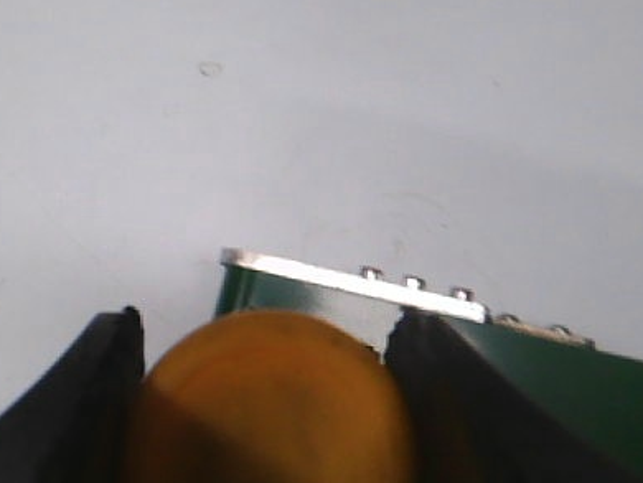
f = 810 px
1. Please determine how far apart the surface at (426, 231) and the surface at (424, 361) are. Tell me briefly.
Close to 21.0 cm.
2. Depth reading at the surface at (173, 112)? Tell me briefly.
31.8 cm, roughly.
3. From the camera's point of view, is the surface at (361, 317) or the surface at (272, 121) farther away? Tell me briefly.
The surface at (272, 121), by depth.
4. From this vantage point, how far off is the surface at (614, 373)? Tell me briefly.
Around 25.1 cm.
